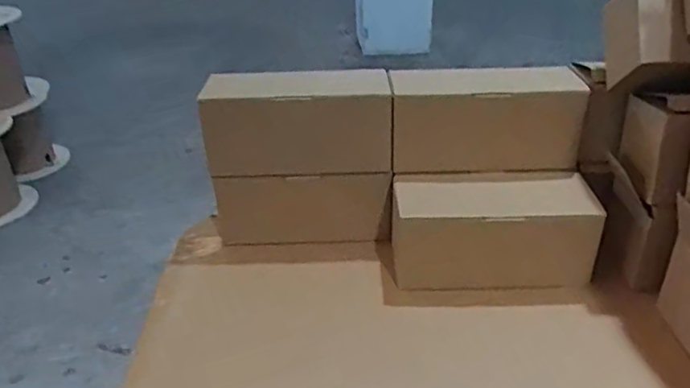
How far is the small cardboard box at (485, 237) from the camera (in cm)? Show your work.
Opposite edges: (391, 231), (604, 225)
Real span ≈ 24.0 cm
Apparent span = sqrt((604 - 391)^2 + (231 - 225)^2) = 213 px
Focal length ≈ 590 px
Distance = focal length * real span / apparent span = 590 * 24.0 / 213 = 66.5 cm
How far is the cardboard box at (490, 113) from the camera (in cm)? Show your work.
Opposite edges: (393, 122), (584, 117)
Real span ≈ 22.4 cm
Apparent span = sqrt((584 - 393)^2 + (122 - 117)^2) = 191 px
Distance = focal length * real span / apparent span = 590 * 22.4 / 191 = 69.2 cm
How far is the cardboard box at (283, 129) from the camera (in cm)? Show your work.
Opposite edges: (201, 126), (391, 120)
Real span ≈ 23.0 cm
Apparent span = sqrt((391 - 201)^2 + (126 - 120)^2) = 190 px
Distance = focal length * real span / apparent span = 590 * 23.0 / 190 = 71.4 cm
